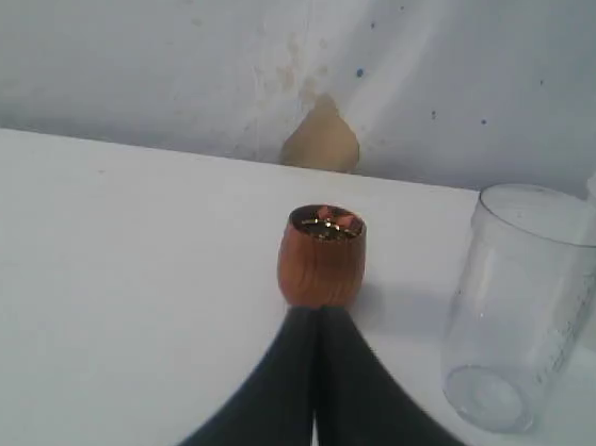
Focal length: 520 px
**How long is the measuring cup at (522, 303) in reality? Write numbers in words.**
seven inches

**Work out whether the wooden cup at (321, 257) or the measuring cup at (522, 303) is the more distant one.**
the wooden cup

